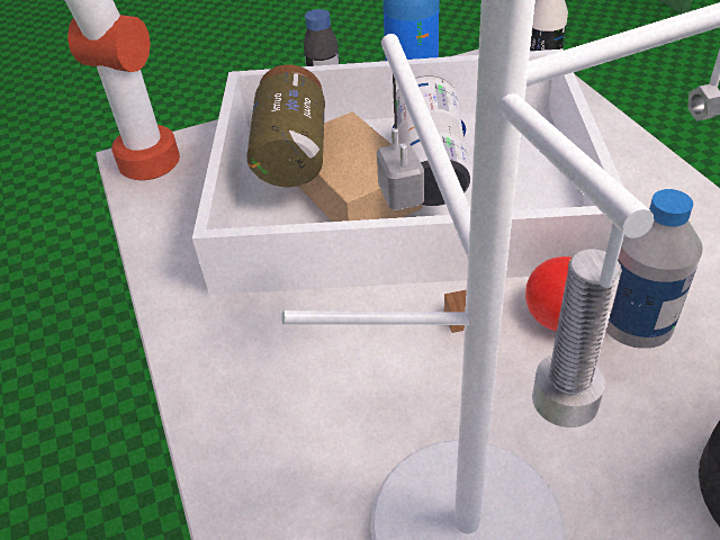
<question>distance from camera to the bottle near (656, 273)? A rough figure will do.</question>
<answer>57 centimetres</answer>
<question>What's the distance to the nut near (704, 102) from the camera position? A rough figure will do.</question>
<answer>30 centimetres</answer>
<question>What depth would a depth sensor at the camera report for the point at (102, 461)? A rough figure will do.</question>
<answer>137 centimetres</answer>
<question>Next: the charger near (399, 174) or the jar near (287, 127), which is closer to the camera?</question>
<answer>The charger</answer>
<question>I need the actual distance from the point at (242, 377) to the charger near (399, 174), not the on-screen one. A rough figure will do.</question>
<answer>27 centimetres</answer>
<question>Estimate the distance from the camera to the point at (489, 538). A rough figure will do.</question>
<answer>51 centimetres</answer>
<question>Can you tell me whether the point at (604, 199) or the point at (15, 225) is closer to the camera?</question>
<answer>The point at (604, 199)</answer>
